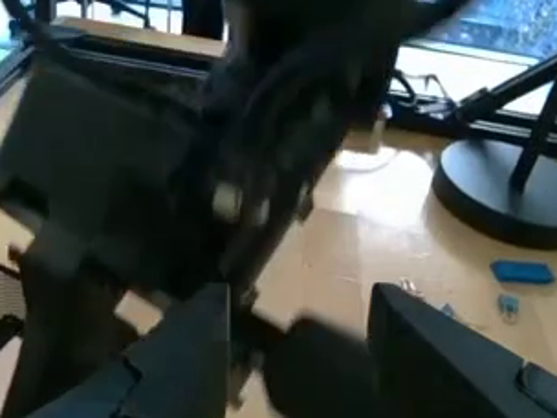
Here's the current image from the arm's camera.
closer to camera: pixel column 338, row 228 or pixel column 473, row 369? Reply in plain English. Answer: Closer: pixel column 473, row 369
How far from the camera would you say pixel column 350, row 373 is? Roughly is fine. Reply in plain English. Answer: 15 centimetres, roughly.
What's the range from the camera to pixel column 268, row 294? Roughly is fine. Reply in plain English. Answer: The camera is 44 centimetres from pixel column 268, row 294.
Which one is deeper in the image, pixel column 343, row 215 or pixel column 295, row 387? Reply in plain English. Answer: It's pixel column 343, row 215.
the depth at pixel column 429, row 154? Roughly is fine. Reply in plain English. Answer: Depth: 66 centimetres.
